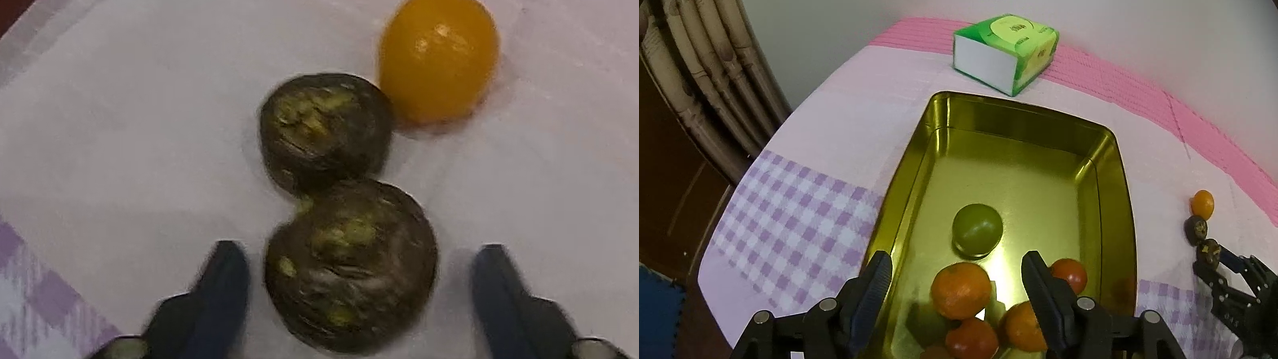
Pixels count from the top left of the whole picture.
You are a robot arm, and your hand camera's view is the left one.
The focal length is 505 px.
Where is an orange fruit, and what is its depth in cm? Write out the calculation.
Pixel: (436, 54)
Edges: (378, 58), (500, 58)
Span in pixels = 500 - 378 = 122 px
Actual span ~ 3.5 cm
Depth = focal length * actual span / span in pixels = 505 * 3.5 / 122 = 14.5 cm
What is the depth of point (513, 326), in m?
0.086
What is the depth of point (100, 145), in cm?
14.6
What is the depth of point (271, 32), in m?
0.172
